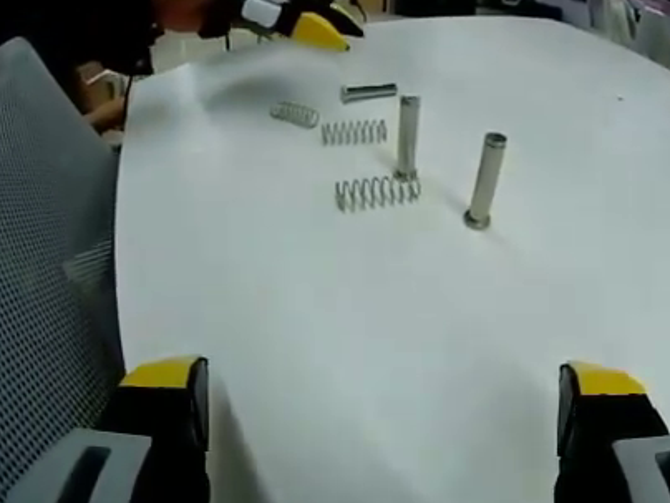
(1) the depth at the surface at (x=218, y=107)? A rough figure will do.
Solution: About 35cm.
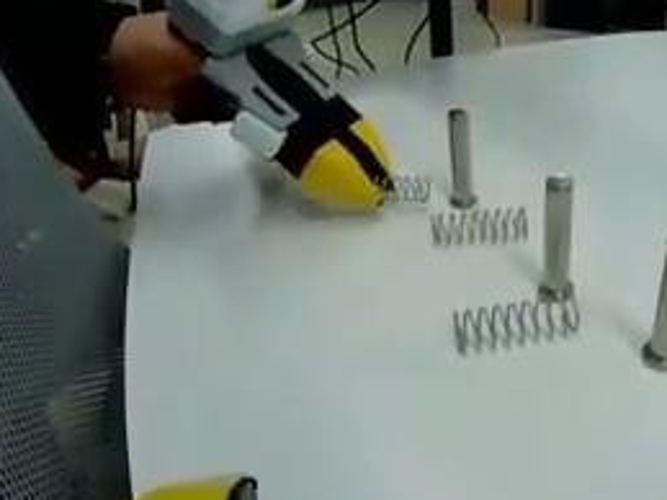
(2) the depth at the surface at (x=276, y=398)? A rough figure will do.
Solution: About 22cm.
